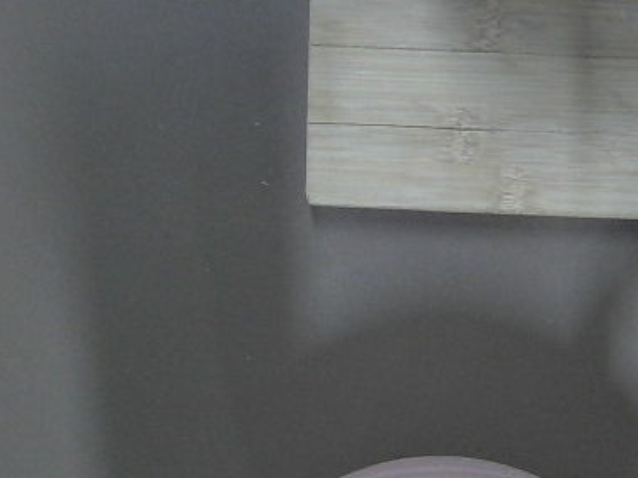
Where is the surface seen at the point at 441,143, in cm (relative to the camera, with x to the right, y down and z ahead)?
(5.0, -3.9, 31.5)

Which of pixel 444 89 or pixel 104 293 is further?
pixel 104 293

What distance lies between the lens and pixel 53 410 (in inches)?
14.55

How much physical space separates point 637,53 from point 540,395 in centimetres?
15.1

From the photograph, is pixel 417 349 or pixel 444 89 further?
pixel 417 349

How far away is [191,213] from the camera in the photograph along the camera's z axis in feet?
1.144

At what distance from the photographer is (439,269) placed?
338mm

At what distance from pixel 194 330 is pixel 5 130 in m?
0.118

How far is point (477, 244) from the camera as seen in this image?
0.334 metres

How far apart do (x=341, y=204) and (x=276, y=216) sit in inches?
1.33

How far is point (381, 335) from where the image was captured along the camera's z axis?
345mm

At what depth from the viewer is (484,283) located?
336 millimetres

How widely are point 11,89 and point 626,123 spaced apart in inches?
10.19

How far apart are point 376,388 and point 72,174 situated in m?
0.162

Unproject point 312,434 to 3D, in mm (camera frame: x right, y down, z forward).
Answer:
(-3, 87, 355)

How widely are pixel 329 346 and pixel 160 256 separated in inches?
3.28

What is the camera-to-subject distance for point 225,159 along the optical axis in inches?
13.52

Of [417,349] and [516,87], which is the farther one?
[417,349]

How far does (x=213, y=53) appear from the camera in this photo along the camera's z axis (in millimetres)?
338

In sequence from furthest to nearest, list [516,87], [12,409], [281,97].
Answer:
1. [12,409]
2. [281,97]
3. [516,87]

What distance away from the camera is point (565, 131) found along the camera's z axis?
30.8cm

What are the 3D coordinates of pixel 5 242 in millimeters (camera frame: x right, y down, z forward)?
(-136, 1, 362)

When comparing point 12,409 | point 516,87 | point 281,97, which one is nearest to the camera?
point 516,87
